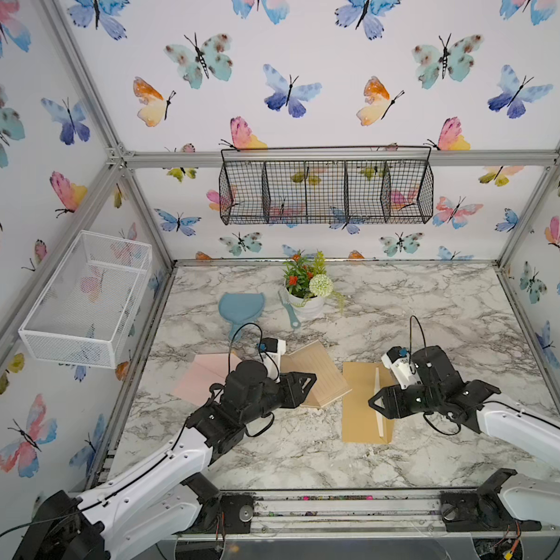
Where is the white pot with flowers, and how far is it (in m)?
(307, 283), 0.973 m
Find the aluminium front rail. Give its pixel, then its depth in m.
(407, 512), 0.767 m
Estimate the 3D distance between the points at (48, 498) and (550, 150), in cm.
126.0
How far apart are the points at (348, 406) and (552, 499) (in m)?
0.46
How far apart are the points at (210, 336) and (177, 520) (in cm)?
52.8
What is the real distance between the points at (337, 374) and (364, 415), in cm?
13.0
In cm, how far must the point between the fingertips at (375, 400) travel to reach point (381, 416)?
8.6
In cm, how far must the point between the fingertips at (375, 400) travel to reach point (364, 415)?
8.7
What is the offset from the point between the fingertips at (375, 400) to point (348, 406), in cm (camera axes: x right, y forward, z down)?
-5.7, 8.0, 3.9
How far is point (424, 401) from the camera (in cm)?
70.5
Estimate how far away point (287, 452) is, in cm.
84.1
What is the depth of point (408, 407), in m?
0.74
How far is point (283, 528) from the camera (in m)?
0.74
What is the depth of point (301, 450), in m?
0.84
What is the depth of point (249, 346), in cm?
102.6
